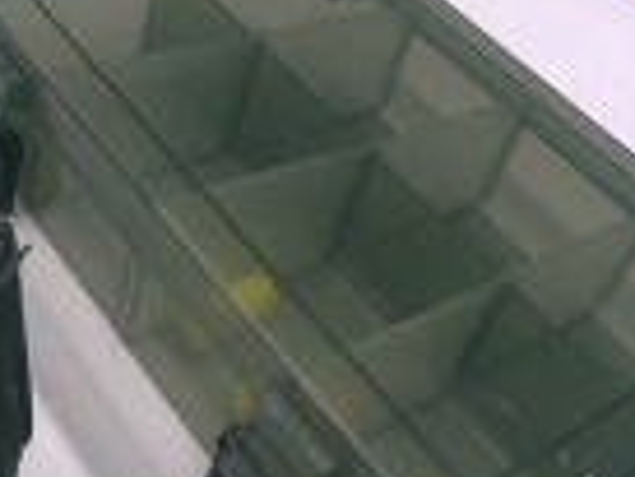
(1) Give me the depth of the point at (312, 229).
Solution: 25.3 cm
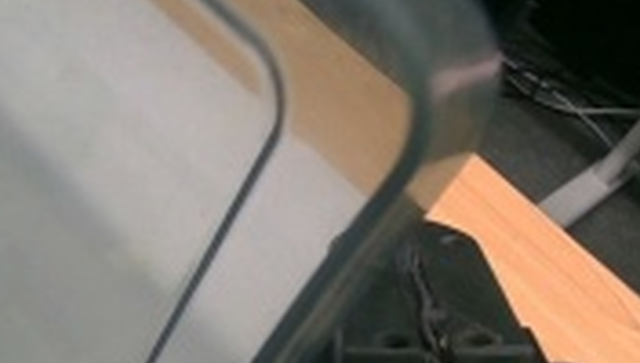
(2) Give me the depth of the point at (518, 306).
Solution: 31.1 cm
